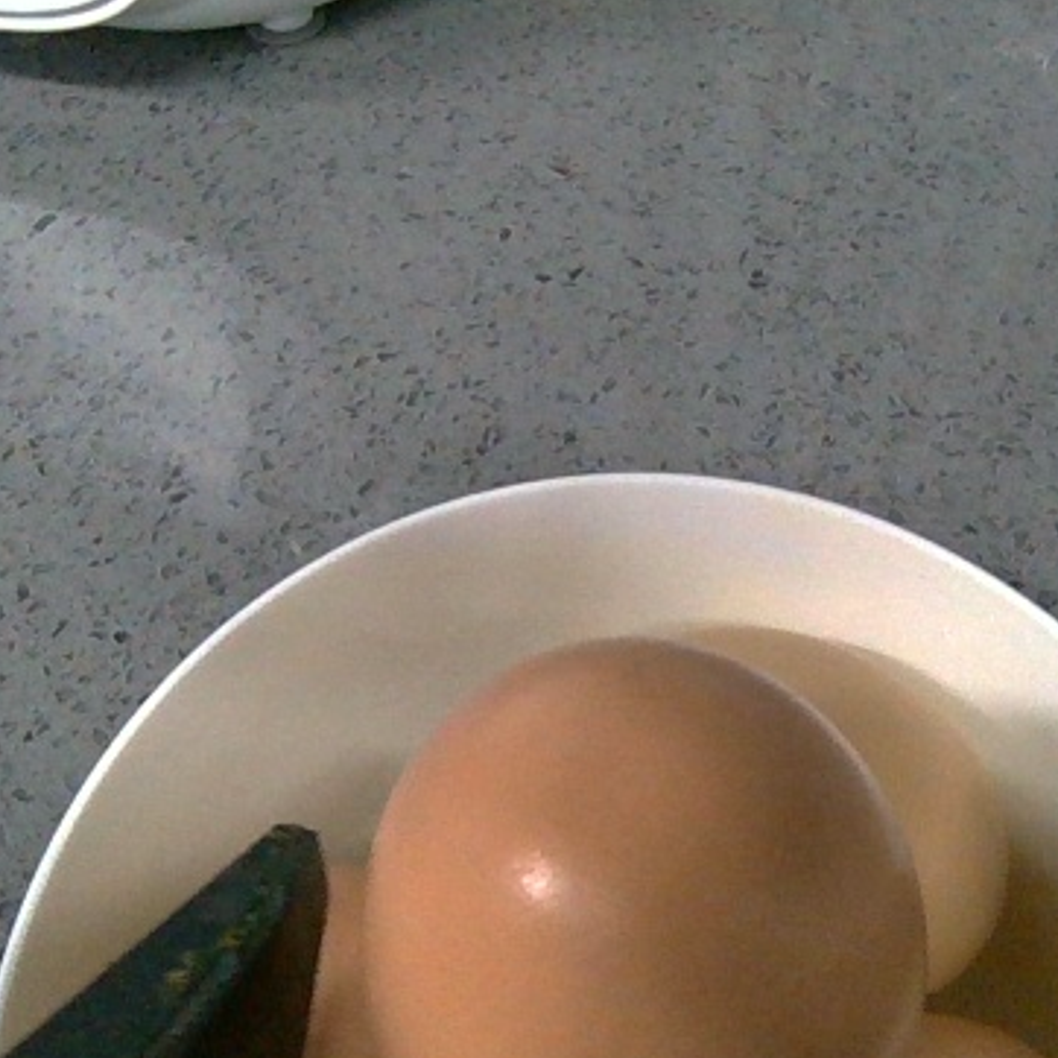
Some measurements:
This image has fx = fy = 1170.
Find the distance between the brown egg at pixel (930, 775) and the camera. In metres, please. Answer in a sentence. From the lens, the brown egg at pixel (930, 775) is about 0.120 m away.
